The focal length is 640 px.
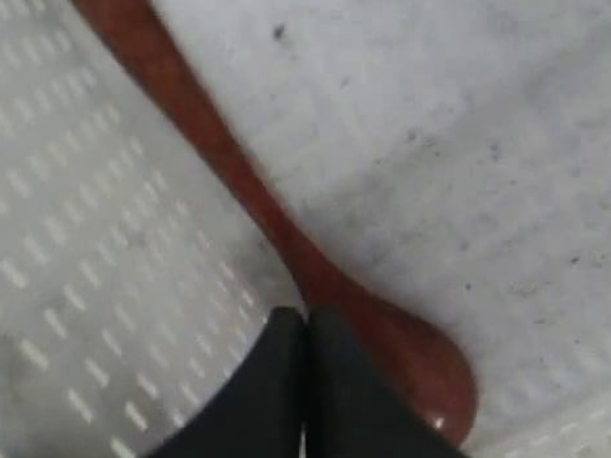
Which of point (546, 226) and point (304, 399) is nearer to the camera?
point (304, 399)

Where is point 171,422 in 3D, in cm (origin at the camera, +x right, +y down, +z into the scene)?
(-2.4, 3.4, 11.5)

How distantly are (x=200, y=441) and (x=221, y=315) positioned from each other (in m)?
0.08

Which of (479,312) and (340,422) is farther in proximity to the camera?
(479,312)

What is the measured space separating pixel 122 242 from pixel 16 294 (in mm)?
34

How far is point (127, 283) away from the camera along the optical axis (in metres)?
0.12

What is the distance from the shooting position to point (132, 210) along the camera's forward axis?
0.450 ft

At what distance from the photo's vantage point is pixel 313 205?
0.546 feet

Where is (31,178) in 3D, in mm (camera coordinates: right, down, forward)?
(-48, -9, 111)

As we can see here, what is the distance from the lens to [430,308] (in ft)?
0.59

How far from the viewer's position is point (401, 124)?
0.16 m

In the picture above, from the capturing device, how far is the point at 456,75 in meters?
0.15

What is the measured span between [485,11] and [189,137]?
0.248 feet

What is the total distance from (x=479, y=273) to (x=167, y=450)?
122 millimetres

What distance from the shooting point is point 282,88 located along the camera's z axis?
0.15 meters

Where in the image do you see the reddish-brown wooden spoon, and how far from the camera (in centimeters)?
(171, 90), 15.2 centimeters

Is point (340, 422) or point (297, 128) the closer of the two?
point (340, 422)

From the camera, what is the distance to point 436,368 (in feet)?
0.60

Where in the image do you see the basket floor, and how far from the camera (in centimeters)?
(457, 101), 15.6 centimeters
